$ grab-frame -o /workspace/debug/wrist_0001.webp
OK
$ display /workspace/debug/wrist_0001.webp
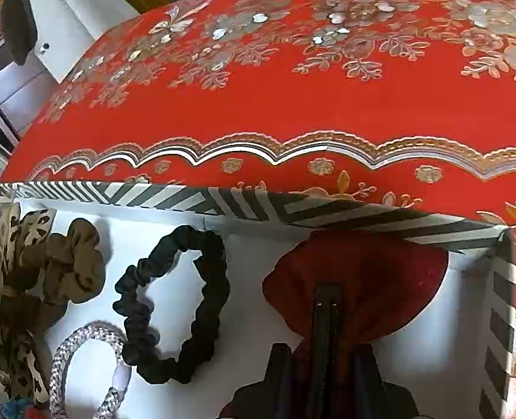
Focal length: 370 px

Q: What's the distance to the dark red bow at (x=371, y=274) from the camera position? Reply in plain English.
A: About 11.8 cm.
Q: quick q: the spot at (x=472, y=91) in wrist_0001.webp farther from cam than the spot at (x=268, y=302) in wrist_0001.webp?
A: Yes.
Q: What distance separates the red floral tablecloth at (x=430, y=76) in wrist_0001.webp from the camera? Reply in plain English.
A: 18.5 cm.
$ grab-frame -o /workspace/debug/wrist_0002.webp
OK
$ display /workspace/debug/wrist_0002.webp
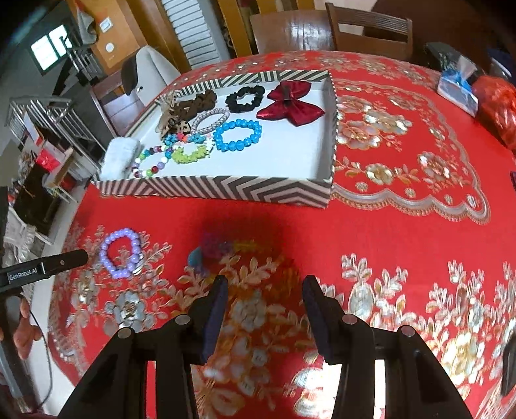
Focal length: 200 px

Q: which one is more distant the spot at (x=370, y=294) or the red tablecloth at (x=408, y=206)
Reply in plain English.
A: That would be the red tablecloth at (x=408, y=206).
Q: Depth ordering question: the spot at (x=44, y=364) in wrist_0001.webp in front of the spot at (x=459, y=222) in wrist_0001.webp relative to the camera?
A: No.
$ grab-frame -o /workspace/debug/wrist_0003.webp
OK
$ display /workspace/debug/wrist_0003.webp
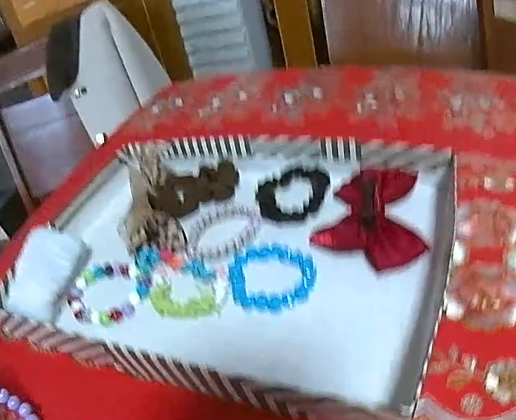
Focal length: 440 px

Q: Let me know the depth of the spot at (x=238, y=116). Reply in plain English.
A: It's 54.4 cm away.
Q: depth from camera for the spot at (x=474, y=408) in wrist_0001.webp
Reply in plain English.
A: Depth: 8.4 cm.
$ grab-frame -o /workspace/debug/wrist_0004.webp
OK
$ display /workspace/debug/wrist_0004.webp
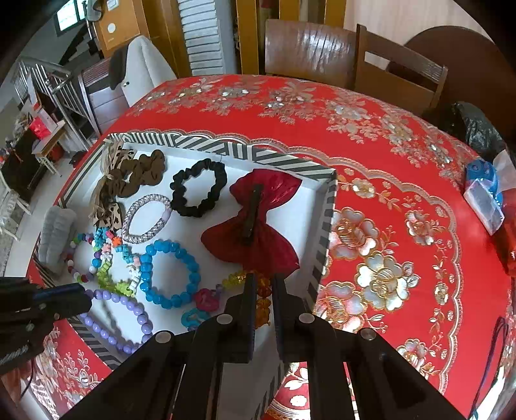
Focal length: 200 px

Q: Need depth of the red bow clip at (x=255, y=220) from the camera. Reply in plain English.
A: It's 16.1 cm away.
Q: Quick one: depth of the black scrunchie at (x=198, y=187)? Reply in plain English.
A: I'd say 20.0 cm.
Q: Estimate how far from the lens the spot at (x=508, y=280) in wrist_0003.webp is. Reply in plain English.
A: About 25.9 cm.
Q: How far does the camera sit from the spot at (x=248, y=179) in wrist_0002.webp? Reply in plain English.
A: 15.0 cm or so.
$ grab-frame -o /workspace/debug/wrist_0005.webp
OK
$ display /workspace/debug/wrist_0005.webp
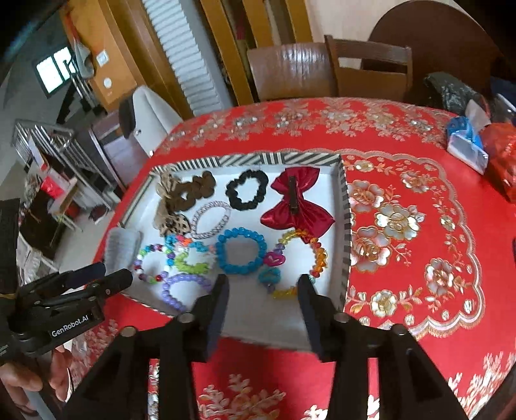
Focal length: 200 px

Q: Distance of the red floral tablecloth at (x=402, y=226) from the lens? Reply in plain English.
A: 19.8 cm, roughly.
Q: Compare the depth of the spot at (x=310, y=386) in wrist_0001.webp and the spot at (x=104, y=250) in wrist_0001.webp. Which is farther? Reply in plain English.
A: My answer is the spot at (x=104, y=250) in wrist_0001.webp.
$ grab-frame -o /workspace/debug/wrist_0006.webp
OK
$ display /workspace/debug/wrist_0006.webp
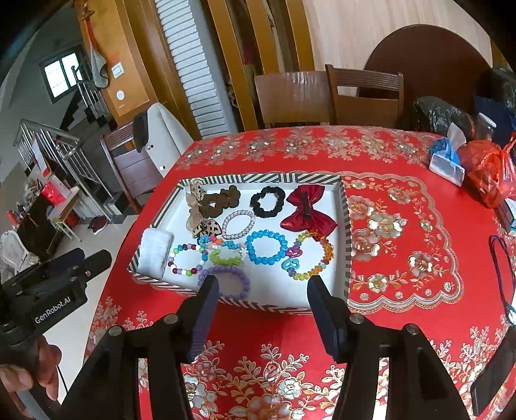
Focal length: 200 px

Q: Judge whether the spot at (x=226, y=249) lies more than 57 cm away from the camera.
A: No.
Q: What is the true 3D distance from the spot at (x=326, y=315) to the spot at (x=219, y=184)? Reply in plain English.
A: Around 35.0 cm, point to point.
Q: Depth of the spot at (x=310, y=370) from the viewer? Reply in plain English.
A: That's 17.9 cm.
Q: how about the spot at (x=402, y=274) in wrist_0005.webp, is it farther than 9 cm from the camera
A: Yes.
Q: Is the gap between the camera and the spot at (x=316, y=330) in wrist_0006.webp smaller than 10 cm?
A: No.
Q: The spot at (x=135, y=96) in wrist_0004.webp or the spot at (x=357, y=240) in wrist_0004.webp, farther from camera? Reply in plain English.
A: Farther: the spot at (x=135, y=96) in wrist_0004.webp
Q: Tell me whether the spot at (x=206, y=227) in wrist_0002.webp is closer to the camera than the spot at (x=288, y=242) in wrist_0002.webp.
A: No.
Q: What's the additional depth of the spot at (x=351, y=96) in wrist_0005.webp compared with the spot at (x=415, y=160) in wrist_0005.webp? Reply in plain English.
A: I'd say 37.5 cm.
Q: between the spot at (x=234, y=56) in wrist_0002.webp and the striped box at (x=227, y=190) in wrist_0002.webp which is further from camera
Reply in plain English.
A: I'd go with the spot at (x=234, y=56) in wrist_0002.webp.
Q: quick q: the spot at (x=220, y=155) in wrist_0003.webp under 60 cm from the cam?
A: Yes.
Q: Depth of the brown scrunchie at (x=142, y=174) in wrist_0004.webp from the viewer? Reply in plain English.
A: Roughly 19.3 cm.
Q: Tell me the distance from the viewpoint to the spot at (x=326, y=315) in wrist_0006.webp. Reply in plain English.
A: Roughly 8.2 cm from the viewpoint.
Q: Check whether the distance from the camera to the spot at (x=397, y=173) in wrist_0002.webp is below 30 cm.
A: Yes.
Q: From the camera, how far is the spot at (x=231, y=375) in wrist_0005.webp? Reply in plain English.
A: 15.6 cm from the camera.
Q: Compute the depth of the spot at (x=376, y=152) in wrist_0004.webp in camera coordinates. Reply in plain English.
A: It's 23.0 cm away.
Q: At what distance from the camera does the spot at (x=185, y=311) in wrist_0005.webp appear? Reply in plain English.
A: 20.2 cm or so.
